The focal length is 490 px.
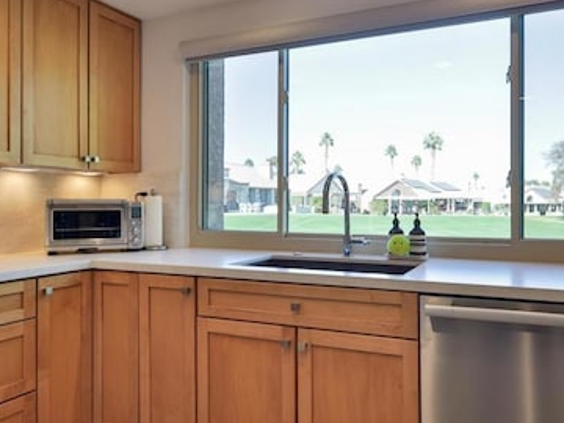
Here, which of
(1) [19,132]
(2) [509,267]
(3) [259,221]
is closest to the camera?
(2) [509,267]

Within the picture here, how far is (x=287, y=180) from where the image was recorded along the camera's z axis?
107 inches

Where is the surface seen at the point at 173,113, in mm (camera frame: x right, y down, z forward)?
(-636, -580, 2927)

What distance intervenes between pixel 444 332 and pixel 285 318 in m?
0.59

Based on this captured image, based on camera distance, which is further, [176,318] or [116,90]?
[116,90]

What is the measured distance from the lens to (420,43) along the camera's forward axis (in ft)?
7.82

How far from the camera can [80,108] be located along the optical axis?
2631 mm

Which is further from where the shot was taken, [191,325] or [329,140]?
[329,140]

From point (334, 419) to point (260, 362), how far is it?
35cm

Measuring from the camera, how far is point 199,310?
2.08m

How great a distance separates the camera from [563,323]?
1427 millimetres

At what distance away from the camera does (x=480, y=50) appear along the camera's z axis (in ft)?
7.38

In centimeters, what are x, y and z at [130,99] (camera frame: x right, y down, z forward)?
(-89, -67, 295)

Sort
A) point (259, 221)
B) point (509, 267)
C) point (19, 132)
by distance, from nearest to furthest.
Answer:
point (509, 267) → point (19, 132) → point (259, 221)

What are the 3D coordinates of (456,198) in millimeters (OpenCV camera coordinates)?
(833, -65, 2307)

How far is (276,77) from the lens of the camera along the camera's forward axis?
2.72 m

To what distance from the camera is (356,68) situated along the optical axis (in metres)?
2.54

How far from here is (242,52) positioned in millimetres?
2652

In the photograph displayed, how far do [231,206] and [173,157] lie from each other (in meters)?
0.45

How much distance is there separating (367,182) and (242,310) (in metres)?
0.97

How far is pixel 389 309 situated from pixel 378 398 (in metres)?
0.32

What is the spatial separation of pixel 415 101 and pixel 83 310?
6.08 ft

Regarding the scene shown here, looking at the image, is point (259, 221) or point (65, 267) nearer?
point (65, 267)
